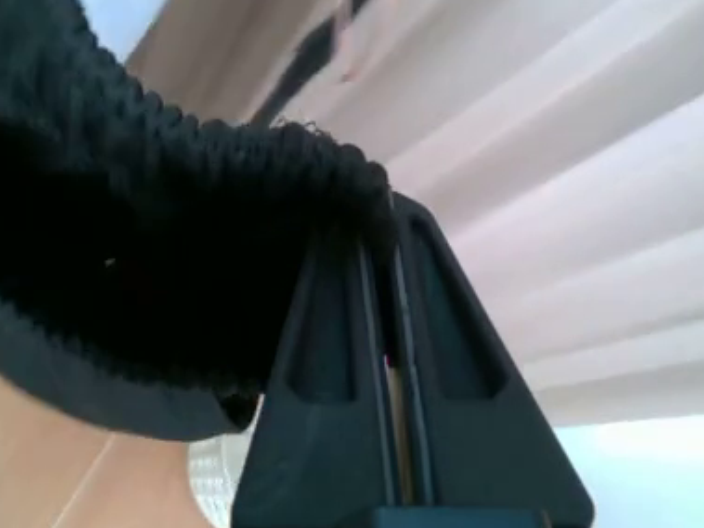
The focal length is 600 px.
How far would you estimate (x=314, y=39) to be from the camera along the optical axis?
563mm

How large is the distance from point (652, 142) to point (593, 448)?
81.0cm

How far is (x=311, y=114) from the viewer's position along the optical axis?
3.273 ft

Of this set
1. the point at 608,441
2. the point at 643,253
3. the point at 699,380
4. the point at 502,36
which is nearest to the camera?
the point at 502,36

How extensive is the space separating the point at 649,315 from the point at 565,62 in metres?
0.494

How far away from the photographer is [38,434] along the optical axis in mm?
1071

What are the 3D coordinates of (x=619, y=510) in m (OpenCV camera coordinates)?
(0.509, 0.469, 1.194)

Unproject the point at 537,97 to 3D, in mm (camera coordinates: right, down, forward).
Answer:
(239, -216, 785)

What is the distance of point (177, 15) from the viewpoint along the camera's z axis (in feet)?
3.199

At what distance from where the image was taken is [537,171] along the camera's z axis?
34.56 inches

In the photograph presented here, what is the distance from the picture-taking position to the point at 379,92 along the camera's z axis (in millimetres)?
903

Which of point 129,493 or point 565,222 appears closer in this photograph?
point 565,222

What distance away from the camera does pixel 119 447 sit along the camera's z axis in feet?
3.719

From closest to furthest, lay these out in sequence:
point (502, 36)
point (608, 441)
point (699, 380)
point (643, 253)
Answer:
point (502, 36) < point (643, 253) < point (699, 380) < point (608, 441)

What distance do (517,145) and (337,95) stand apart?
0.291m

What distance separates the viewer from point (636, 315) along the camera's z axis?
1035mm

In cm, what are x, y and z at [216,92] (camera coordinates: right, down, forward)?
(-25.5, -32.2, 110.8)

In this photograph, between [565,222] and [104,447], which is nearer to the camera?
[565,222]

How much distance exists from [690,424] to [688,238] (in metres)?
0.489

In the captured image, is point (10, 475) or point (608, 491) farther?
point (608, 491)

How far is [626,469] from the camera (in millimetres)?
1232

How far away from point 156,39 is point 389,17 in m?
0.471

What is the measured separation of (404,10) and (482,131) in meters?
0.204
